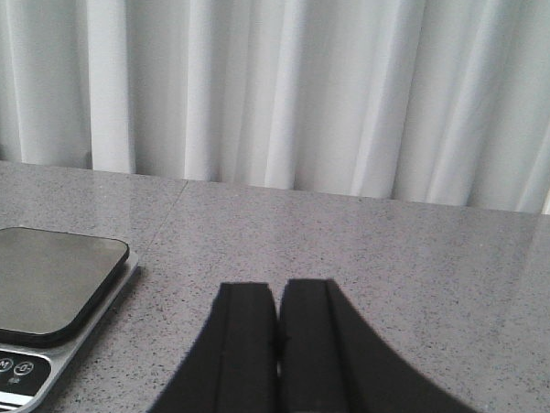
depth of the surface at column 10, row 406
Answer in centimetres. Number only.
28.3

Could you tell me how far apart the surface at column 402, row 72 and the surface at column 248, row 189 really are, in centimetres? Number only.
28.5

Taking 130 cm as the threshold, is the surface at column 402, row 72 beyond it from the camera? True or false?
False.

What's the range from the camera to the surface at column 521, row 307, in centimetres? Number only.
48.1

